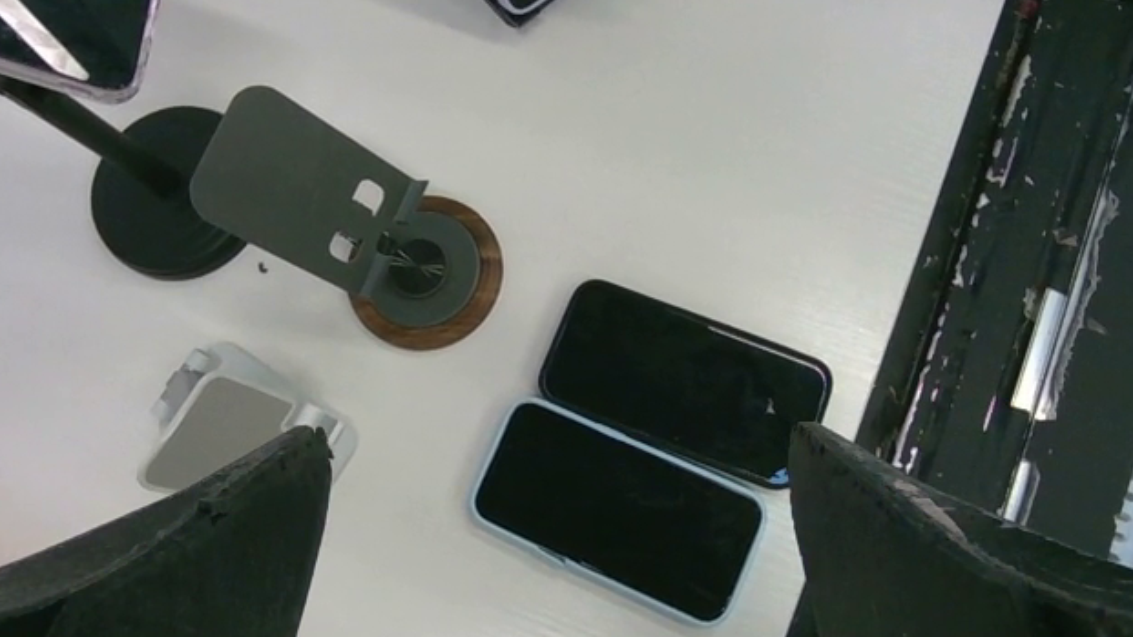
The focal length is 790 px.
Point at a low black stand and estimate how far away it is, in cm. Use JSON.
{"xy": [163, 240], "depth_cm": 47.9}
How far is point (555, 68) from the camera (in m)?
0.489
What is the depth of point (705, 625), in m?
0.408
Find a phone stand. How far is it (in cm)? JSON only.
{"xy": [298, 188], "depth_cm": 37.2}
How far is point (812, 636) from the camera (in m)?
0.411
